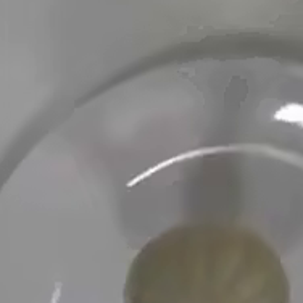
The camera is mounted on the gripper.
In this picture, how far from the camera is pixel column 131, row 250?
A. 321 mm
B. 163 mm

A. 321 mm

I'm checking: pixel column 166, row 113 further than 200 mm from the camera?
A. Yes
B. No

A. Yes

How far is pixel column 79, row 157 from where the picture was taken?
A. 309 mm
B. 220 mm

A. 309 mm

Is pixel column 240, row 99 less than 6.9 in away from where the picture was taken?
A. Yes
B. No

B. No

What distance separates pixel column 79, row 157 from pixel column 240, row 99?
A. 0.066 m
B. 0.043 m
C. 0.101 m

C. 0.101 m

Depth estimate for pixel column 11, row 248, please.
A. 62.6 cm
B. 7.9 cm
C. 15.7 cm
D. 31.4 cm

D. 31.4 cm

